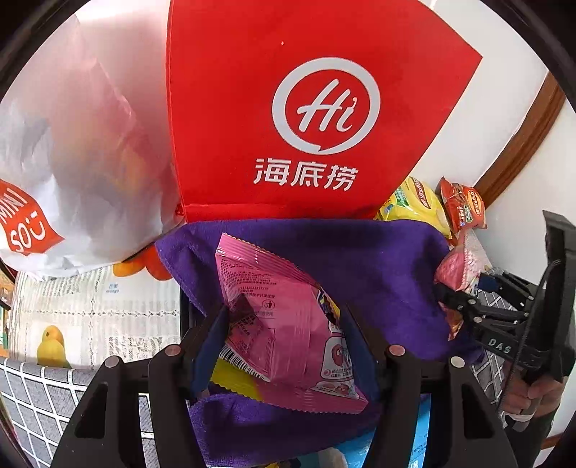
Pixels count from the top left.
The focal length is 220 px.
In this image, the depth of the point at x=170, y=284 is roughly 0.196 metres.
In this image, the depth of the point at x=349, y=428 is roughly 0.126 metres.
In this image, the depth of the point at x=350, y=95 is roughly 0.125 metres.
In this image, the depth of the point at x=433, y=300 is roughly 0.237 metres.
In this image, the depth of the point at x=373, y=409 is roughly 0.144 metres.
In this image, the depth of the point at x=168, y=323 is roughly 0.174 metres.
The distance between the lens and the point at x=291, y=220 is 0.224 metres.
